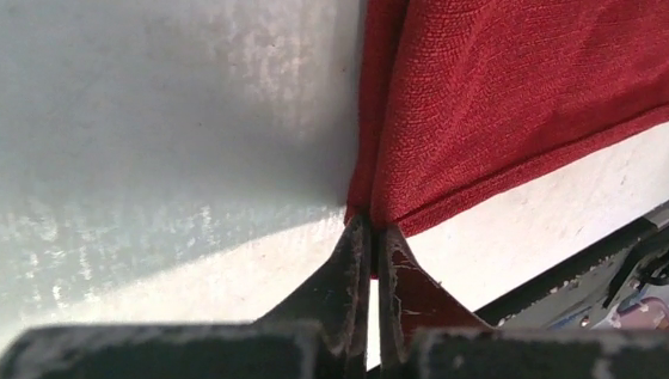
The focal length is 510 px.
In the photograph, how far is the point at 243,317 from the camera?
161 millimetres

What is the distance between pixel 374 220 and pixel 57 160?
0.081 metres

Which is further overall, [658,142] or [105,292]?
[658,142]

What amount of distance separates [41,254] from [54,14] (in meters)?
0.050

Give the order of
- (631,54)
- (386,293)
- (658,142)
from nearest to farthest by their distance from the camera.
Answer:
(386,293)
(631,54)
(658,142)

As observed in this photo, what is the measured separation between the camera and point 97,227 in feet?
0.371

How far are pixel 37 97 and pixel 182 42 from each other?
0.084 ft

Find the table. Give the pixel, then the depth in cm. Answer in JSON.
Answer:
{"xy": [90, 62], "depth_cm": 9.2}

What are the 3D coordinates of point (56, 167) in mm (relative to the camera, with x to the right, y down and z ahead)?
(-51, -4, 100)

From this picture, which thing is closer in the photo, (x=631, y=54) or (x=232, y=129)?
(x=232, y=129)

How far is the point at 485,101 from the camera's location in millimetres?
153

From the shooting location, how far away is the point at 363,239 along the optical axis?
0.127m

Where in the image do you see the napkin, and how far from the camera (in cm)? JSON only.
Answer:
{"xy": [566, 26], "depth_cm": 15.4}

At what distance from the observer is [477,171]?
0.567 ft

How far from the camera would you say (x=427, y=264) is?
0.686 ft

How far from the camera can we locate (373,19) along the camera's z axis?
0.116 metres

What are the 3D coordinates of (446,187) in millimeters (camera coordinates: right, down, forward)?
(37, -1, 166)

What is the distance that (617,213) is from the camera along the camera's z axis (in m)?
0.322

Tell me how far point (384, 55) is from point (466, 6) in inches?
0.90
